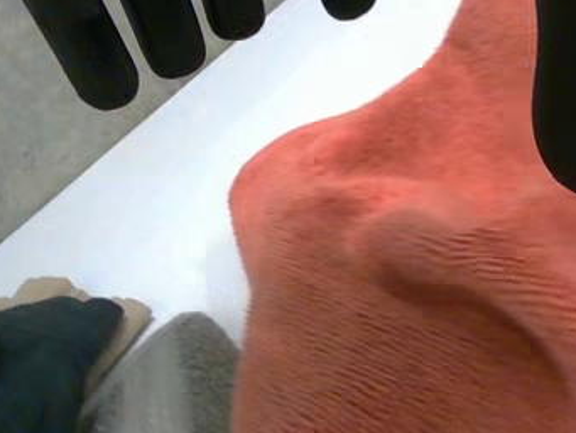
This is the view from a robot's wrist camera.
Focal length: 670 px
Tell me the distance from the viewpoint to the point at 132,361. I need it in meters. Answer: 0.336 m
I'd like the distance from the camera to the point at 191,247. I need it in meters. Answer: 0.418 m
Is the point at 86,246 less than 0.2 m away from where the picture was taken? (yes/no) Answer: no
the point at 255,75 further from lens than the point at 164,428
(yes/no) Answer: yes
